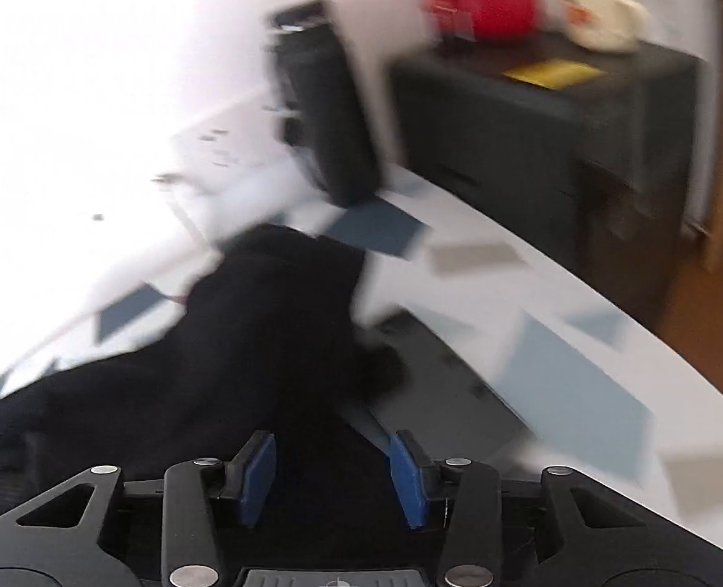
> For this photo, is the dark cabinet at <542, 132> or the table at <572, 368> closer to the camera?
Measured from the camera, the closer of the dark cabinet at <542, 132> and the table at <572, 368> is the table.
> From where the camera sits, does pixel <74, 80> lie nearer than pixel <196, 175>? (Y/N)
Y
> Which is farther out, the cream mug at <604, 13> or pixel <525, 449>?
Of the cream mug at <604, 13> and pixel <525, 449>, the camera is farther from the cream mug at <604, 13>.
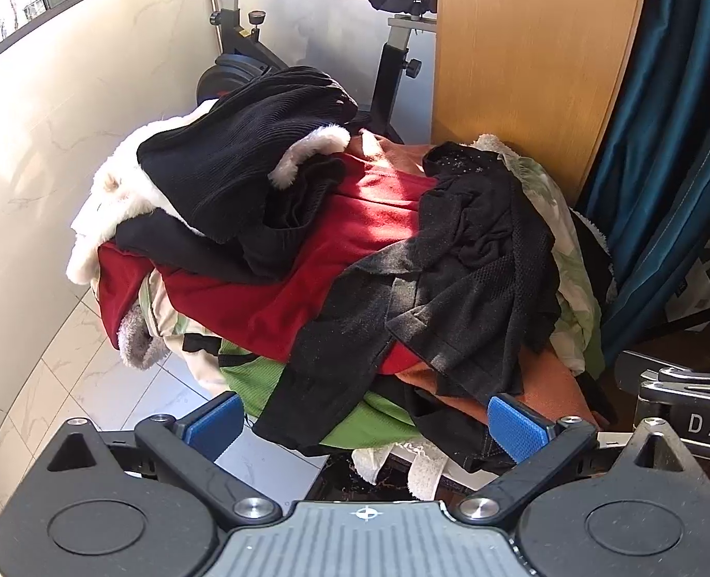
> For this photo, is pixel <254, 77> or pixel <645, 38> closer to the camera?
Measured from the camera, the closer of pixel <254, 77> and pixel <645, 38> is pixel <645, 38>.
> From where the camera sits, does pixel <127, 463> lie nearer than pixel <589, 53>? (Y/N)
Y
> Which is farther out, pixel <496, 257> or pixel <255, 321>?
Of pixel <496, 257> and pixel <255, 321>, the camera is farther from pixel <255, 321>.
